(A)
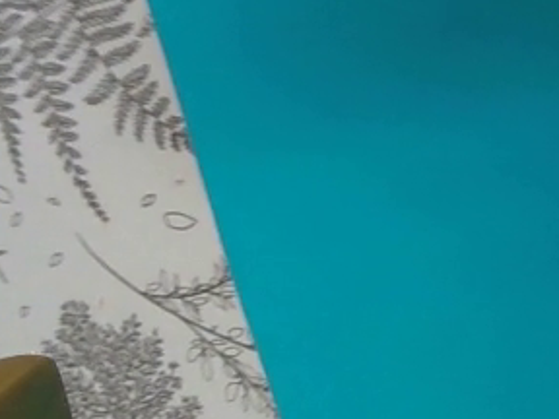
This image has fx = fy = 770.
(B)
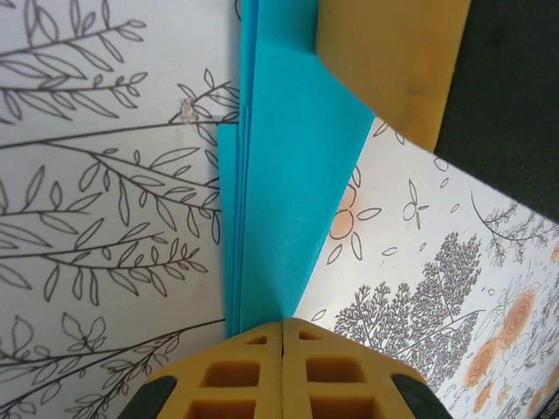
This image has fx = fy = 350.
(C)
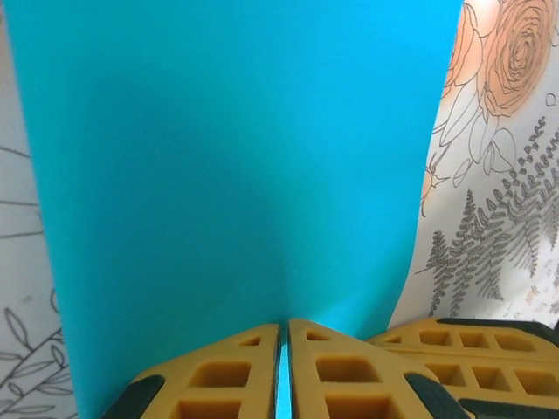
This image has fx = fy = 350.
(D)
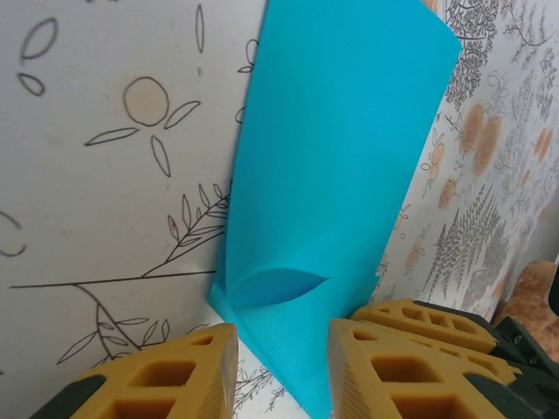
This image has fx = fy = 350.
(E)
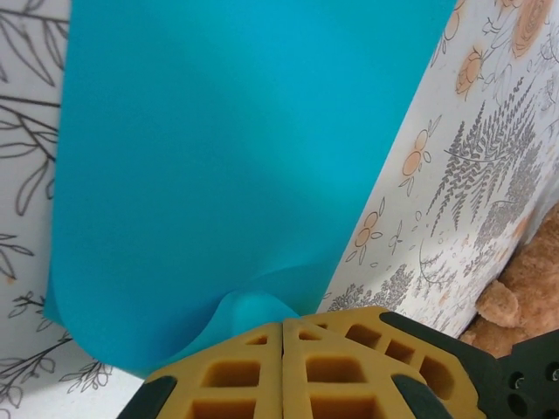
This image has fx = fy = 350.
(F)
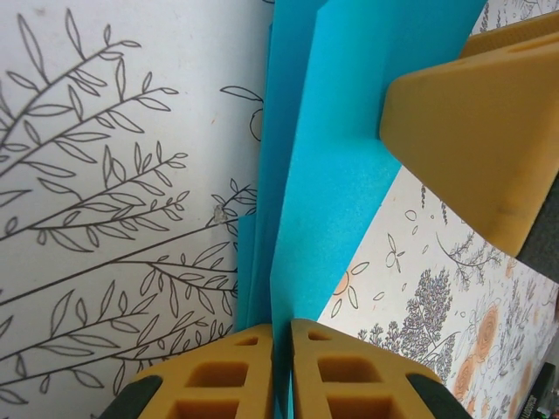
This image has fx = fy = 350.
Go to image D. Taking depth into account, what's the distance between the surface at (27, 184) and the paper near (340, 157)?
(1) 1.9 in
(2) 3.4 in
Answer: 2
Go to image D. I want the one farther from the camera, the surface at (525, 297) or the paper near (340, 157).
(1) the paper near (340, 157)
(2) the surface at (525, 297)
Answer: 2
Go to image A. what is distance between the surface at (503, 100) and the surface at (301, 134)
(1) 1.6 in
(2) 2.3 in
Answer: 1
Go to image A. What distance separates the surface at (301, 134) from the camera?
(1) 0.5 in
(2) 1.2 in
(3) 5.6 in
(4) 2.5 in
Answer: 3
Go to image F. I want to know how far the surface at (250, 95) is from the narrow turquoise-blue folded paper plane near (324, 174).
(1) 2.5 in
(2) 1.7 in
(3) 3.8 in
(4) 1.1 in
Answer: 4
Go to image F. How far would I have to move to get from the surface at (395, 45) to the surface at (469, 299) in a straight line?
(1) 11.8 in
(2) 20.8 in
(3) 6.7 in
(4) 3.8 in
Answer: 3
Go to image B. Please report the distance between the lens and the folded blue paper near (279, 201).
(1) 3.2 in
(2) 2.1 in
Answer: 1
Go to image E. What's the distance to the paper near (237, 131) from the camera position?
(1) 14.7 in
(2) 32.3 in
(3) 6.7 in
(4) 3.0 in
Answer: 4
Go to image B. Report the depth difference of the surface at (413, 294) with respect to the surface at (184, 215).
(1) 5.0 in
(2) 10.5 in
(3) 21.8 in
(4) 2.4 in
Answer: 4
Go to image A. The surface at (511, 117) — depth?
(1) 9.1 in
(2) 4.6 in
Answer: 2
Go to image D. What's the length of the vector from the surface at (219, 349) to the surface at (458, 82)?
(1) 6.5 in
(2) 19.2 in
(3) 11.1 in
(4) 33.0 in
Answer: 1
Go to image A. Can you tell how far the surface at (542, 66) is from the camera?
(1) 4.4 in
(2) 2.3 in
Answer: 1
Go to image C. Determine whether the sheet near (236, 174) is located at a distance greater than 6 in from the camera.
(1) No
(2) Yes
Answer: 1
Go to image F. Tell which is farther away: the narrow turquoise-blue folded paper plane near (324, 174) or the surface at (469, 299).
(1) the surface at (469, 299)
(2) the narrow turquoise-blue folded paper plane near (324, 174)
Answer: 1
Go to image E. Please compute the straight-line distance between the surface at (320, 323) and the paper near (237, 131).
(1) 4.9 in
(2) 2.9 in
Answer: 2
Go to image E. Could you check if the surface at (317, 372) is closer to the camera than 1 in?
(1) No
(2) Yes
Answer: 1
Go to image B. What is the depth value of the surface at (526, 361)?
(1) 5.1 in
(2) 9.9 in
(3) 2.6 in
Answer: 2
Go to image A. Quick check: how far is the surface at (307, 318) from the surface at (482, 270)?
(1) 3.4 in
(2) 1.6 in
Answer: 2
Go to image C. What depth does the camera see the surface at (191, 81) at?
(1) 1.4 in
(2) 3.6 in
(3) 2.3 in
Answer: 3
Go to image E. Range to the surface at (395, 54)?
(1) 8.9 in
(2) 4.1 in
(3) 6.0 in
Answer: 2
